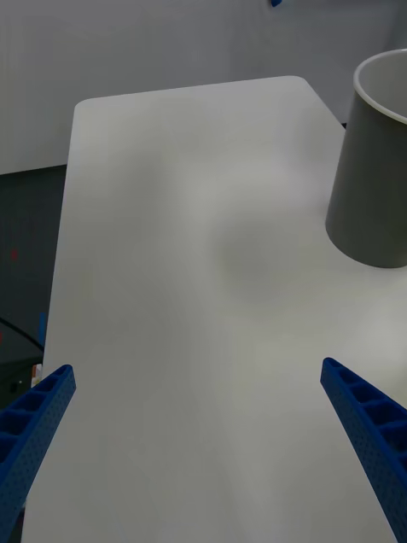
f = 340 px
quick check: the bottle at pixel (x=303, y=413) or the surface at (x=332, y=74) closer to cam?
Not found
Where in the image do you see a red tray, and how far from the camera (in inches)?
No red tray in view
Find the desk. Give the pixel, then the depth in inches.
(x=187, y=255), 20.7 inches
